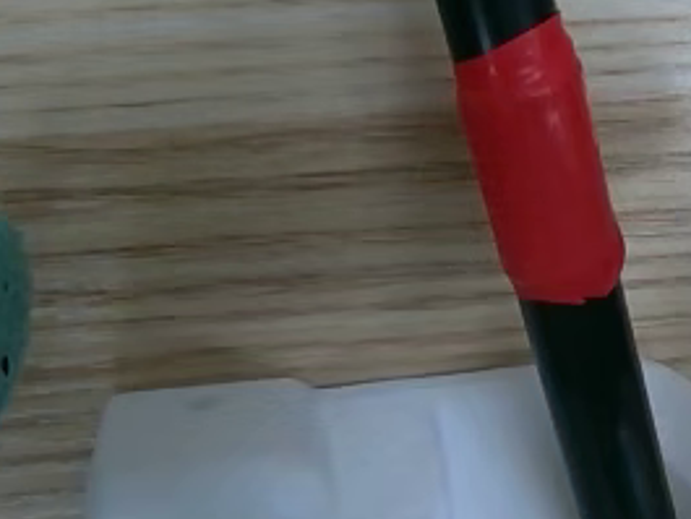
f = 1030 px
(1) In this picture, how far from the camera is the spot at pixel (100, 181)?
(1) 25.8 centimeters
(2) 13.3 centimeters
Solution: (2) 13.3 centimeters
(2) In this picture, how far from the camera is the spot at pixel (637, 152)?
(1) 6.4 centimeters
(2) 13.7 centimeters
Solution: (2) 13.7 centimeters
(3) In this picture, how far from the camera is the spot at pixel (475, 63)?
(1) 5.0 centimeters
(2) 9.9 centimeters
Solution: (2) 9.9 centimeters
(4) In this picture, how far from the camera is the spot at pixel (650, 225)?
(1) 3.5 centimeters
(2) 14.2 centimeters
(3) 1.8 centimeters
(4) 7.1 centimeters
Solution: (2) 14.2 centimeters
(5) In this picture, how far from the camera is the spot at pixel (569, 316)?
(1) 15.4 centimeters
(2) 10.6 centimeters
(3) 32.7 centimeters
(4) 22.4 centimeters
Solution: (2) 10.6 centimeters
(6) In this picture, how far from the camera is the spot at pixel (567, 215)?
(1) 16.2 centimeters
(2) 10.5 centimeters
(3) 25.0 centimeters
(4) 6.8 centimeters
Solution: (2) 10.5 centimeters
